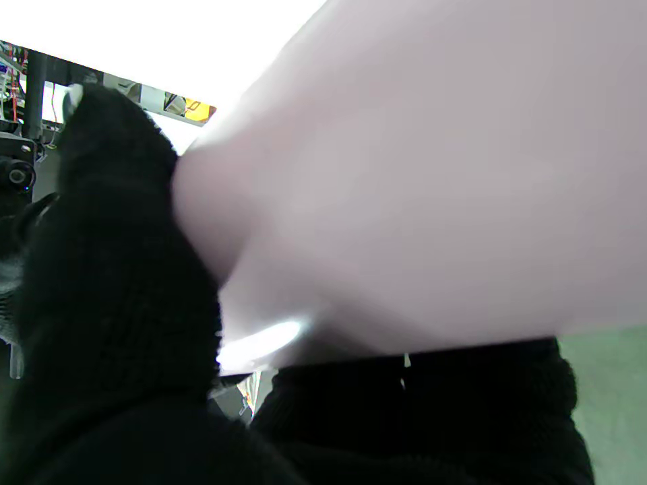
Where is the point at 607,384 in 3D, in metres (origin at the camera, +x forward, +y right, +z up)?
(0.462, 0.386, -0.193)

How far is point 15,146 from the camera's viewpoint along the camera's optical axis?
21.7 centimetres

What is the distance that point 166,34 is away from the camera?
48.7 cm

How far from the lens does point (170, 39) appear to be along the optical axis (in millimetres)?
500

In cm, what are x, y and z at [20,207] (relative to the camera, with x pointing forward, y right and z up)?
(22.1, -17.1, 2.0)

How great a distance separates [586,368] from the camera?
1.580 feet

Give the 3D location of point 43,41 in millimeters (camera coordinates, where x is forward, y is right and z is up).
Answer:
(641, -454, 327)

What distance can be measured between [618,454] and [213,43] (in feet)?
2.46

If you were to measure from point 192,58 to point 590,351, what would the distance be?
2.325 ft

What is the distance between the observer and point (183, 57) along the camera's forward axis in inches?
22.26

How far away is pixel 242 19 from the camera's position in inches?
15.53

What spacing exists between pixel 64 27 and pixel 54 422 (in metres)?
0.67

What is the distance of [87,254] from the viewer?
0.203 ft

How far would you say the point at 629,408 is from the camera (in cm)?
44.2

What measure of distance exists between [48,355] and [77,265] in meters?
0.01

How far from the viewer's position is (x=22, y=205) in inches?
8.73
